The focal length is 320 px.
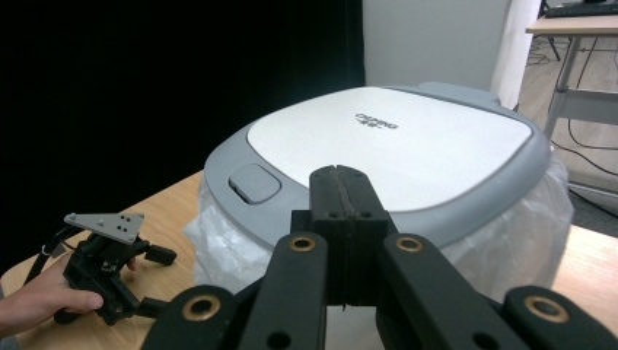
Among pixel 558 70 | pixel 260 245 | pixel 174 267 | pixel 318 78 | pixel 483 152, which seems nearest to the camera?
pixel 260 245

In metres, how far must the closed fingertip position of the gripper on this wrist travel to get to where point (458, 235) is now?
0.063

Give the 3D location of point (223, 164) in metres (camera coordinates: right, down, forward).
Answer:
(-0.055, -0.007, 0.206)

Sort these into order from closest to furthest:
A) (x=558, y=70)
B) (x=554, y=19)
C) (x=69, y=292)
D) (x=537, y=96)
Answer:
(x=69, y=292) → (x=554, y=19) → (x=537, y=96) → (x=558, y=70)

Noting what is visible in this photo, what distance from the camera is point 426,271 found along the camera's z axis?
0.205 feet

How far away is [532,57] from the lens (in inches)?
121.64

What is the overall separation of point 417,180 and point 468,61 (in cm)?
168.4

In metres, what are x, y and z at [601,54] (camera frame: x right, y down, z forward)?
(2.832, -1.160, 3.053)

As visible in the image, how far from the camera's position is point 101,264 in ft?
1.227

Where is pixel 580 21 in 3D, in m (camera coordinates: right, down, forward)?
(0.997, -0.562, 1.154)

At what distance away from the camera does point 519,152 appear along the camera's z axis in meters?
0.170

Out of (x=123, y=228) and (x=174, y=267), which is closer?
(x=123, y=228)

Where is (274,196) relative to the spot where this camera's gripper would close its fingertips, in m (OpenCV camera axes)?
(-0.026, 0.005, 0.052)

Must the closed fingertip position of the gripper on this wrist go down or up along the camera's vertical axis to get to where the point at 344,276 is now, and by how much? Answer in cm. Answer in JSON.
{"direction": "down", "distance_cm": 2.0}

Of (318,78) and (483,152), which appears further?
(318,78)

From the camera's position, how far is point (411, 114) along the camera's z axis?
0.742 feet

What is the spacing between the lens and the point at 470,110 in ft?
0.730

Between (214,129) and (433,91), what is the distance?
4.251 ft

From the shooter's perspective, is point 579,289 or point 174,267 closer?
point 579,289

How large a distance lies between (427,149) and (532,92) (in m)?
2.920

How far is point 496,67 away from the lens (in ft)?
4.989

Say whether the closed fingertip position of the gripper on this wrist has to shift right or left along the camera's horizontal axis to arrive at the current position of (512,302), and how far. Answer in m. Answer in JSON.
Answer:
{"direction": "right", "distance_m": 0.027}

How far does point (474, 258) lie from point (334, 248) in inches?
3.54

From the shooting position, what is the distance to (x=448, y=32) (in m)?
1.550

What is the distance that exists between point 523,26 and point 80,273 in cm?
210.8

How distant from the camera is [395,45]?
1734 millimetres

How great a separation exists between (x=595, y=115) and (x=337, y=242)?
192.0 centimetres
